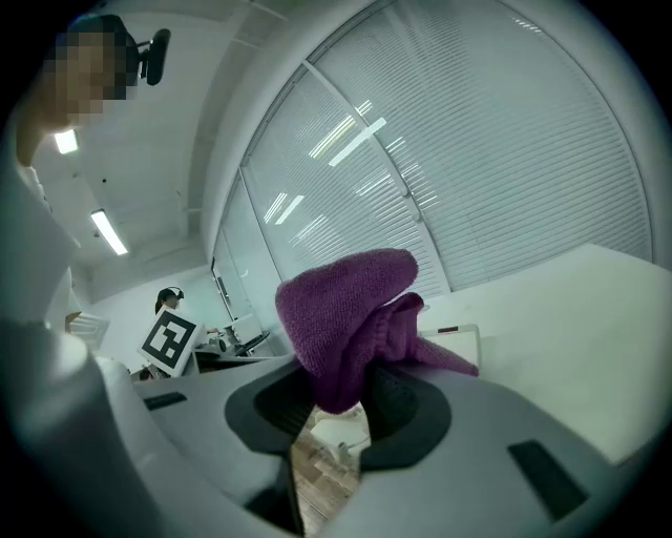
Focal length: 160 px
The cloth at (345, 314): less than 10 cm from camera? Yes.
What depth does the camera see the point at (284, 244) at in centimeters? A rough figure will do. Approx. 112 cm.
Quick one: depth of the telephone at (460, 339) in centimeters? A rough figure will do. Approx. 22 cm.
